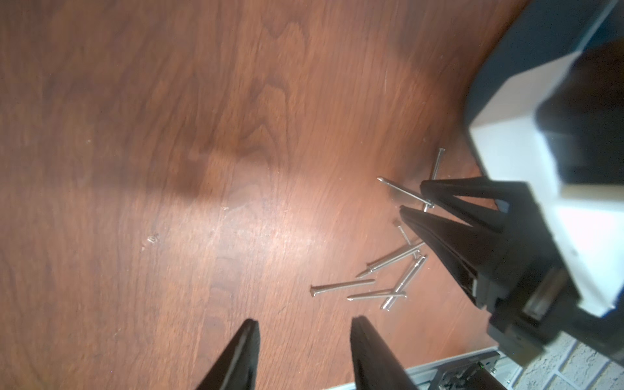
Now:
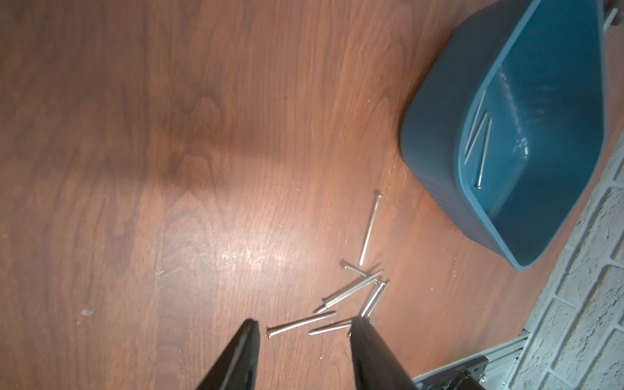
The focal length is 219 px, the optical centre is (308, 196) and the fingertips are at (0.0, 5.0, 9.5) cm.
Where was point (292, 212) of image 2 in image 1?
[353, 166]
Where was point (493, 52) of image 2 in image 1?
[592, 13]
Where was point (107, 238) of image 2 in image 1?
[182, 161]
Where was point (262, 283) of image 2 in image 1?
[314, 238]
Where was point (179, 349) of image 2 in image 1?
[230, 294]
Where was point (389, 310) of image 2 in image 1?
[422, 288]
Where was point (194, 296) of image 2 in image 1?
[251, 241]
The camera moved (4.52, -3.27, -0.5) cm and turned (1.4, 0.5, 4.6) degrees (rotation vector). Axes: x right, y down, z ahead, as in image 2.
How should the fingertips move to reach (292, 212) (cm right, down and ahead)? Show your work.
In image 1: (353, 166)
Lens distortion: small
With the camera's turn undone = (353, 166) rotated by (-1.4, -0.5, -4.6) degrees = (349, 168)
Shift in x = 349 − 292 = 57 px
Pixels from centre = 349 − 308 = 41 px
Depth = (focal length × move right − pixels from centre × move ahead) / shift = (219 × 4.52 − 41 × (-0.5)) / 57 = (989.88 − (-20.5)) / 57 = 1010.38 / 57 = 17.7 cm
Right of the camera = (x − centre x) × depth / focal length = (292 − 308) × 17.7 / 219 = -1.3 cm
Down from the camera = (y − centre y) × depth / focal length = (212 − 196) × 17.7 / 219 = 1.3 cm
Offset = (right, down, depth) − fingertips = (-1.3, 1.3, 17.7) − (0.0, 5.0, 9.5) = (-1.3, -3.7, 8.2) cm
Between the fingers? no
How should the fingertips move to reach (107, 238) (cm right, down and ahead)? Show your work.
In image 1: (182, 161)
Lens distortion: small
With the camera's turn undone = (182, 161) rotated by (-1.4, -0.5, -4.6) degrees = (178, 177)
Shift in x = 178 − 107 = 71 px
Pixels from centre = 178 − 308 = -130 px
Depth = (focal length × move right − pixels from centre × move ahead) / shift = (219 × 4.52 − (-130) × (-0.5)) / 71 = (989.88 − 65) / 71 = 924.88 / 71 = 13.0 cm
Right of the camera = (x − centre x) × depth / focal length = (107 − 308) × 13.0 / 219 = -11.9 cm
Down from the camera = (y − centre y) × depth / focal length = (238 − 196) × 13.0 / 219 = 2.5 cm
Offset = (right, down, depth) − fingertips = (-11.9, 2.5, 13.0) − (0.0, 5.0, 9.5) = (-11.9, -2.5, 3.5) cm
Between the fingers? no
